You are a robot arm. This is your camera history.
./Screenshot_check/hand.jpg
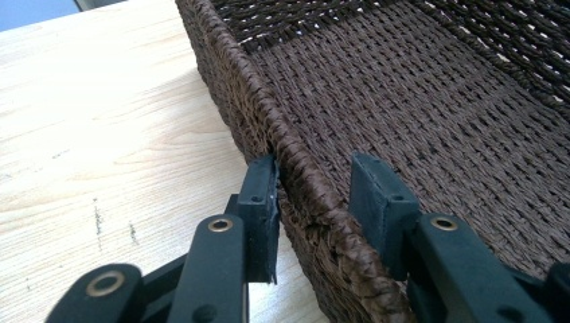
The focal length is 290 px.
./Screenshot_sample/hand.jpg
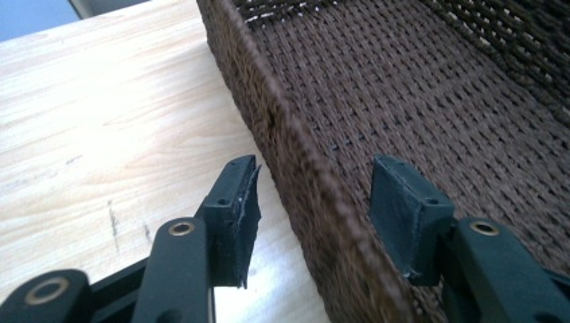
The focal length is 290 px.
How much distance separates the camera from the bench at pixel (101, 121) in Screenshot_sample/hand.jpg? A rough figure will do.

Around 10 inches.

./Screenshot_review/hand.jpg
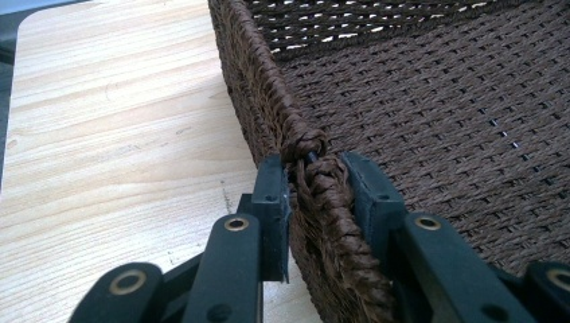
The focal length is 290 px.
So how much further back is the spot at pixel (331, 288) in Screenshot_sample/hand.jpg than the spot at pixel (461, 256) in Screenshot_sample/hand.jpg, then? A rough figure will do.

Around 3 inches.

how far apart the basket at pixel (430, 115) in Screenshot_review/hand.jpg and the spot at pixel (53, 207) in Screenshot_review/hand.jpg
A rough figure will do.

Around 11 inches.

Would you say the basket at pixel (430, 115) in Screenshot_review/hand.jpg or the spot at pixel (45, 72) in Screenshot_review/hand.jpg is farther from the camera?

The spot at pixel (45, 72) in Screenshot_review/hand.jpg.

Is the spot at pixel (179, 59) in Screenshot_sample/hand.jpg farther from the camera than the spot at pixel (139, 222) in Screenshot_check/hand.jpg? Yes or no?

Yes.

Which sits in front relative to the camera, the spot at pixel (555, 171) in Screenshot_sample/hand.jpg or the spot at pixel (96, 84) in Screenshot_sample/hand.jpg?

The spot at pixel (555, 171) in Screenshot_sample/hand.jpg.

